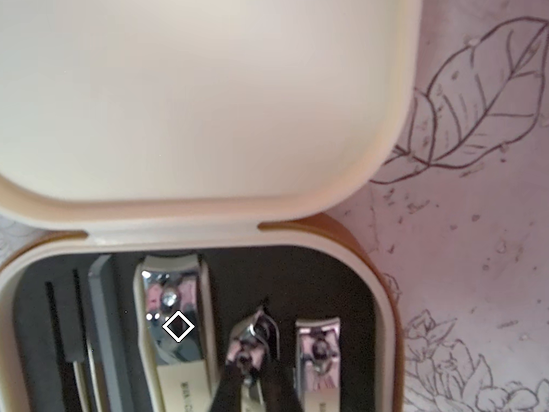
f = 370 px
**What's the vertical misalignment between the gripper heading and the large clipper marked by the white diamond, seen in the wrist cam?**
15 mm up

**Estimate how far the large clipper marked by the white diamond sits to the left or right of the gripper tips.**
20 mm to the left

